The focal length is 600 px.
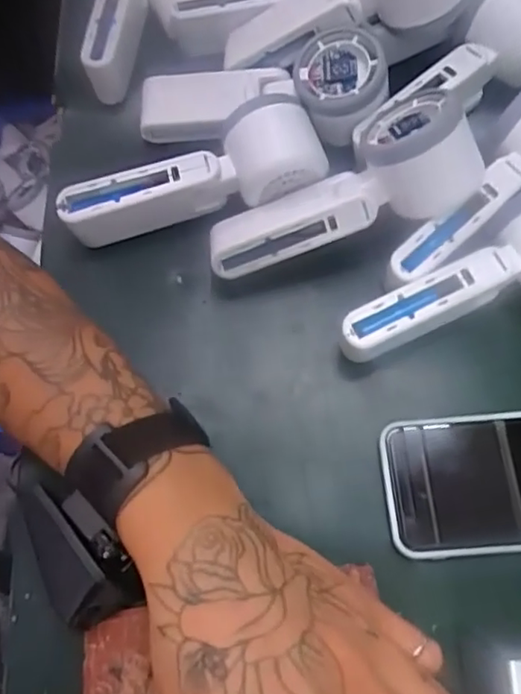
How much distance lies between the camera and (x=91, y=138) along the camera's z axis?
430 mm

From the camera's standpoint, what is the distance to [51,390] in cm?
29.1

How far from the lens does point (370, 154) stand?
343mm

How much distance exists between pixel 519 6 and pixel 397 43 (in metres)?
0.076

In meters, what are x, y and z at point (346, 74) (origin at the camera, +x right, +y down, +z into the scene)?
(0.054, -0.171, 0.369)

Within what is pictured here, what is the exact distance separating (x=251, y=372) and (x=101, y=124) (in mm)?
213

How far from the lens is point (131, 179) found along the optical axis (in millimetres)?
370

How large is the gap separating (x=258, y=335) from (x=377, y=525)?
0.132 m

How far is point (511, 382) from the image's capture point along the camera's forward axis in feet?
1.153

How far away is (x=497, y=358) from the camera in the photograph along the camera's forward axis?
14.18 inches

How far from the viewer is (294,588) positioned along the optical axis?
0.819ft

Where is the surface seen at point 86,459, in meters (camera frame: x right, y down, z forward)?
(-0.080, 0.052, 0.275)

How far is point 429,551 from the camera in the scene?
0.326 meters

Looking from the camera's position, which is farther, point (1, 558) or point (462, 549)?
point (1, 558)

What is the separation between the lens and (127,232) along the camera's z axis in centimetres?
38.7

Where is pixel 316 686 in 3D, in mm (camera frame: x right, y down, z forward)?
(20, 124, 224)

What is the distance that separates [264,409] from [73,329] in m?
0.120

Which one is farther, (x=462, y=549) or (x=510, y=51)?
(x=510, y=51)

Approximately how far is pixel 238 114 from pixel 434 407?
0.214 meters

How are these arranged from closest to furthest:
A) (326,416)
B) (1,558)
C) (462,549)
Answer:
(462,549)
(326,416)
(1,558)

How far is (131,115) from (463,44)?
0.225 m

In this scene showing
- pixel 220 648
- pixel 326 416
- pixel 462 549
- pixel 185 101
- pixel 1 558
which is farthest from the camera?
pixel 1 558
